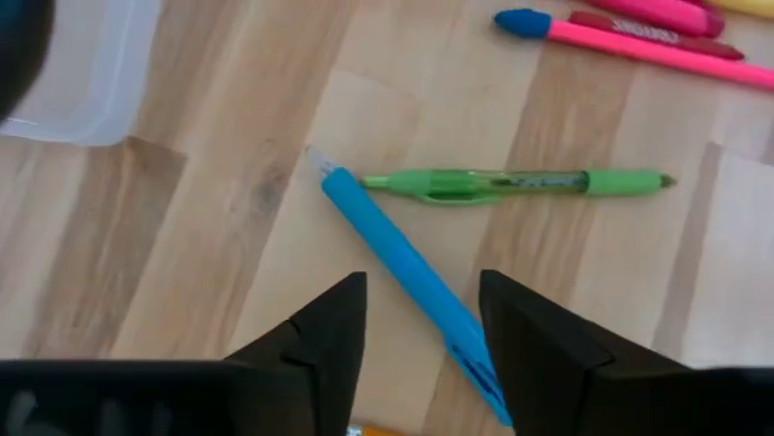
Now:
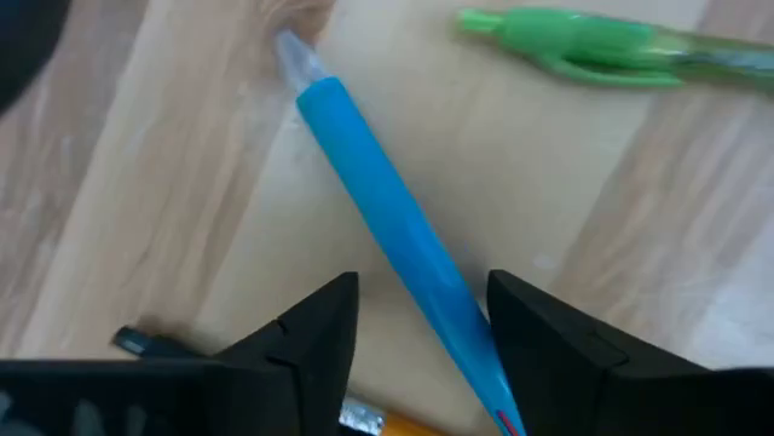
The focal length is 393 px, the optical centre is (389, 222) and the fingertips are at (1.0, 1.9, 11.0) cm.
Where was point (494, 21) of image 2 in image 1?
[384, 179]
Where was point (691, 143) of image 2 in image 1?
[521, 228]
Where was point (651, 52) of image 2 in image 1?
[477, 185]
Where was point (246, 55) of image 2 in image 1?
[240, 206]
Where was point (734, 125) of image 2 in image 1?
[543, 215]
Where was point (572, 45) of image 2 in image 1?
[430, 186]
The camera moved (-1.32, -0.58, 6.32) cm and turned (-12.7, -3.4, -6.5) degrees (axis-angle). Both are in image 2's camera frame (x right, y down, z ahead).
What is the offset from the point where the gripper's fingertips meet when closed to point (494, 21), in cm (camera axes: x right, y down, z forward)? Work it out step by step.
Same point in image 1: (384, 179)
Lens distortion: small
Corrected for the turn = (384, 179) rotated by (12.7, 3.4, 6.5) degrees = (418, 88)
Shift in x = 418 - 494 = -76 px
Pixels from centre = 418 - 389 = 29 px
Depth = (focal length · move right - pixels from centre · move ahead) / shift = (393 · (-1.32) - 29 · 6.32) / (-76) = (-518.76 - 183.28) / (-76) = -702.04 / (-76) = 9.2 cm
Right of the camera = (x - centre x) · depth / focal length = (494 - 389) · 9.2 / 393 = 2.5 cm
Down from the camera = (y - centre y) · depth / focal length = (21 - 222) · 9.2 / 393 = -4.7 cm
Offset = (right, down, depth) - fingertips = (2.5, -4.7, 9.2) - (1.0, 1.9, 11.0) = (1.5, -6.6, -1.8) cm
Would closing now pinch that exact spot? no
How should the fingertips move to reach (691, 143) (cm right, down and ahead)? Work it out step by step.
Same point in image 1: (521, 228)
Lens distortion: small
Corrected for the turn = (521, 228) rotated by (12.7, 3.4, 6.5) degrees = (554, 156)
Shift in x = 554 - 691 = -137 px
Pixels from centre = 554 - 389 = 165 px
Depth = (focal length · move right - pixels from centre · move ahead) / shift = (393 · (-1.32) - 165 · 6.32) / (-137) = (-518.76 - 1042.8) / (-137) = -1561.56 / (-137) = 11.4 cm
Right of the camera = (x - centre x) · depth / focal length = (691 - 389) · 11.4 / 393 = 8.8 cm
Down from the camera = (y - centre y) · depth / focal length = (143 - 222) · 11.4 / 393 = -2.3 cm
Offset = (right, down, depth) - fingertips = (8.8, -2.3, 11.4) - (1.0, 1.9, 11.0) = (7.8, -4.2, 0.4) cm
Would closing now pinch that exact spot? no
